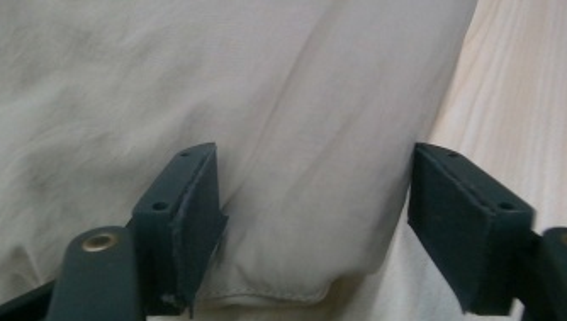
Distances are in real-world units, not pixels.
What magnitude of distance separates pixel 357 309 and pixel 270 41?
0.310 feet

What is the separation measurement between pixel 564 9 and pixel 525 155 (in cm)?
9.4

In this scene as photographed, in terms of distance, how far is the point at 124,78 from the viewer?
12.2 cm

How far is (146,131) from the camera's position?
0.360 feet

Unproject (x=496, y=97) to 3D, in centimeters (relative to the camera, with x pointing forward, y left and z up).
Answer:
(15.2, -8.8, 2.6)

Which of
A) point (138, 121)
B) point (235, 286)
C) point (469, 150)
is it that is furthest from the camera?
point (469, 150)

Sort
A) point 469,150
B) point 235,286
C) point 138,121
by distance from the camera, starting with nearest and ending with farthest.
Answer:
1. point 235,286
2. point 138,121
3. point 469,150

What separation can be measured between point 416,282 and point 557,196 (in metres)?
0.067

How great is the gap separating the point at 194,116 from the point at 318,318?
0.069 metres

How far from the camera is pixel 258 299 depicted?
0.300ft

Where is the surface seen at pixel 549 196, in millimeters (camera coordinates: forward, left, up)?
(136, -97, -13)

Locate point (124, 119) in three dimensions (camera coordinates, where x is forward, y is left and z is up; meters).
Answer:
(0.112, 0.049, 0.013)

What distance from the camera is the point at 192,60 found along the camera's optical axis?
12.7 centimetres

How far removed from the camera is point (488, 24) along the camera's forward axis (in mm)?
169

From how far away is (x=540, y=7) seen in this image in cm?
17.8

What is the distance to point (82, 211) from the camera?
9.7 cm

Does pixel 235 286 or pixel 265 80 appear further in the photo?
pixel 265 80

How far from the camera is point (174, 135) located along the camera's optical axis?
11.0 centimetres

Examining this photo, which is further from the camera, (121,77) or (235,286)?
(121,77)

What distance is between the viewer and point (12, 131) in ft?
0.347

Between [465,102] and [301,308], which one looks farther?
[465,102]
